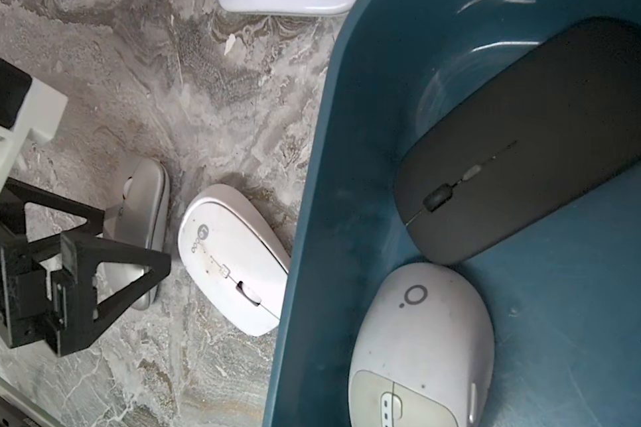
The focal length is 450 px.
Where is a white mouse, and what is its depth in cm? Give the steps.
Location: (419, 377)
Opposite edges: (351, 364), (485, 399)
Apparent span = sqrt((485 - 351)^2 + (399 - 364)^2) = 138 px
Physical span: about 6.3 cm
Distance = focal length * physical span / apparent span = 450 * 6.3 / 138 = 20.5 cm
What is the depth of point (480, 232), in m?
0.194
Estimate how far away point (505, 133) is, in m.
0.183
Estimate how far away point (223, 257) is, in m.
0.272
